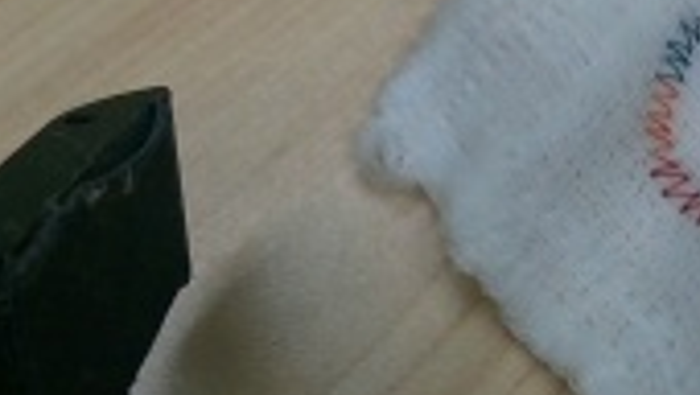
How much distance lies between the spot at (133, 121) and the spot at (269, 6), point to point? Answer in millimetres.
44 mm
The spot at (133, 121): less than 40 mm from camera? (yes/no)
No
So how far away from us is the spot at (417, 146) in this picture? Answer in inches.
4.6 in
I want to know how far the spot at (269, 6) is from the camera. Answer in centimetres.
12.8 cm
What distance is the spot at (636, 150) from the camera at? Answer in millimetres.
113 mm
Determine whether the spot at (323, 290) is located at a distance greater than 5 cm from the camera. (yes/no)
Yes
